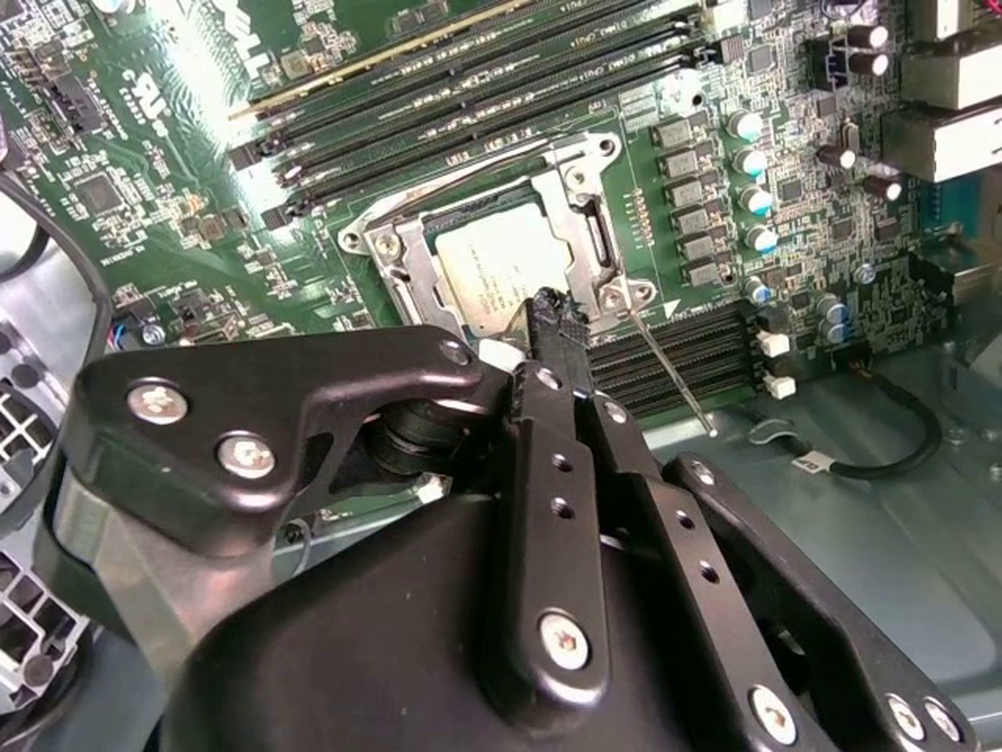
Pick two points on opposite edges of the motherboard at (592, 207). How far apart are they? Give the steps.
Actual size ≈ 30.9 cm
Edge pixels: (47, 207), (926, 207)
Apparent size = 926 - 47 = 879 px
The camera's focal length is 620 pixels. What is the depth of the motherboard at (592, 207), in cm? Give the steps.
Depth = focal length × actual size / apparent size = 620 × 30.9 / 879 = 21.8 cm
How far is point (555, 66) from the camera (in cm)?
19.3
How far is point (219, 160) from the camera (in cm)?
20.5
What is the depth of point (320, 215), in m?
0.21
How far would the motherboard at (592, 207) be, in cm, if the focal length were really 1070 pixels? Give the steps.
Depth = focal length × actual size / apparent size = 1070 × 30.9 / 879 = 37.6 cm
